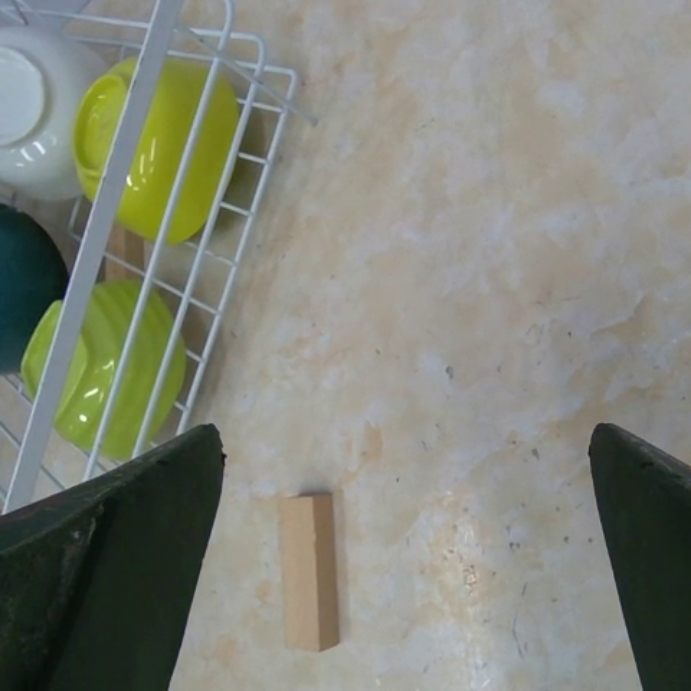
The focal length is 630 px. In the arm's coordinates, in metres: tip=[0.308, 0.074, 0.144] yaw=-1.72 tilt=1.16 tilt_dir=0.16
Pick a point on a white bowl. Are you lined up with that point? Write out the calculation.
White bowl: pixel (20, 71)
Going straight down, the gripper lands at: (590, 451)
Offset right in the image ≈ -0.305 m
Offset up in the image ≈ 0.229 m
Image right, in the arm's axes = (cos(yaw), sin(yaw)) = (cos(-1.72), sin(-1.72)) = (-0.149, -0.989)
Image up, in the arm's axes = (-sin(yaw), cos(yaw)) = (0.989, -0.149)
Move = offset right · image right + offset up · image up = -0.305 · (-0.149, -0.989) + 0.229 · (0.989, -0.149) = (0.272, 0.268) m
New position = tip + move = (0.308, 0.074) + (0.272, 0.268) = (0.580, 0.342) m
Length of the move = √(0.272² + 0.268²) = 0.382 m
Lined up (within 0.02 m)? 0.382 ≥ 0.02, so no
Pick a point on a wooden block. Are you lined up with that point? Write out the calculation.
Wooden block: pixel (308, 546)
Going straight down, the gripper lands at: (590, 451)
Offset right in the image ≈ -0.142 m
Offset up in the image ≈ -0.046 m
Image right, in the arm's axes = (cos(yaw), sin(yaw)) = (cos(-1.72), sin(-1.72)) = (-0.149, -0.989)
Image up, in the arm's axes = (-sin(yaw), cos(yaw)) = (0.989, -0.149)
Move = offset right · image right + offset up · image up = -0.142 · (-0.149, -0.989) + (-0.046) · (0.989, -0.149) = (-0.024, 0.147) m
New position = tip + move = (0.308, 0.074) + (-0.024, 0.147) = (0.284, 0.221) m
Length of the move = √((-0.024)² + 0.147²) = 0.149 m
Lined up (within 0.02 m)? 0.149 ≥ 0.02, so no
